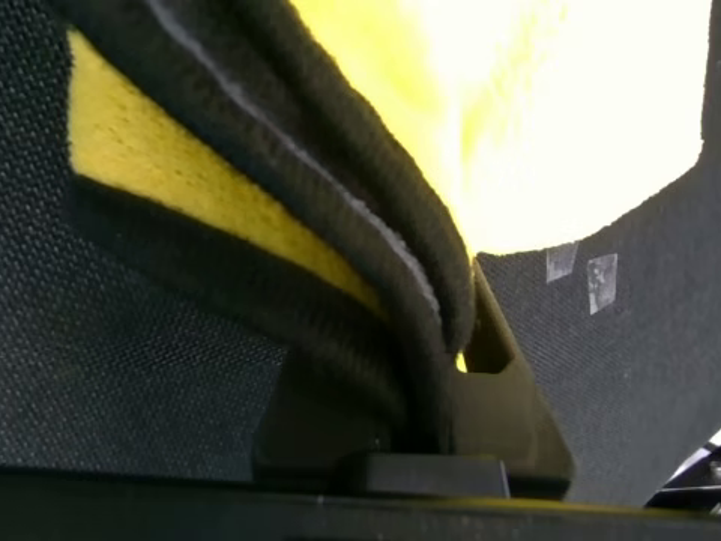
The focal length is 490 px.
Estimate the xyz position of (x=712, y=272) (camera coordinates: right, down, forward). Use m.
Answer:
(0.188, 0.001, 0.268)

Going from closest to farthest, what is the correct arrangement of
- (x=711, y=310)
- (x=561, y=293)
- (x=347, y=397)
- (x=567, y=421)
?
(x=347, y=397) → (x=561, y=293) → (x=567, y=421) → (x=711, y=310)

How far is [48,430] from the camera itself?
10.4 cm

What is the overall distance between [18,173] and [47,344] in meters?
0.04

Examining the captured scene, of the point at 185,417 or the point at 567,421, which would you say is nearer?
the point at 185,417

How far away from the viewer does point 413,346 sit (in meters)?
0.07

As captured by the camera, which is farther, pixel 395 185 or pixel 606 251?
pixel 606 251

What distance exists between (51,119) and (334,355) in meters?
0.07

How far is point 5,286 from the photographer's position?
0.305 ft

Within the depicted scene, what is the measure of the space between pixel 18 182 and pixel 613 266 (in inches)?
8.32

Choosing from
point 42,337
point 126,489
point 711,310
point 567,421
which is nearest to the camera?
point 126,489

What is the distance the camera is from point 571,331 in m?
0.20

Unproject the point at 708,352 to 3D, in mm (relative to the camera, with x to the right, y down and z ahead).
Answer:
(201, 47, 291)

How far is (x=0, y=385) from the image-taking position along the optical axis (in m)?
0.10

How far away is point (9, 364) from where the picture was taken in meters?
0.10

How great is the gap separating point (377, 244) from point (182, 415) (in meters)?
0.08

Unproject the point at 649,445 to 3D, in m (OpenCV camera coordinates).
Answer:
(0.159, 0.096, 0.275)

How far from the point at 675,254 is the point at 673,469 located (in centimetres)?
14.7

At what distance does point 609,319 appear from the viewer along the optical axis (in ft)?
0.72

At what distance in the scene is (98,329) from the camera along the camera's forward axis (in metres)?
0.10

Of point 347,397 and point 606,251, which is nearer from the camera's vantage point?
point 347,397

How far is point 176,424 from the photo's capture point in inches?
4.73

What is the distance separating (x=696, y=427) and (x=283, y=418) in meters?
0.33
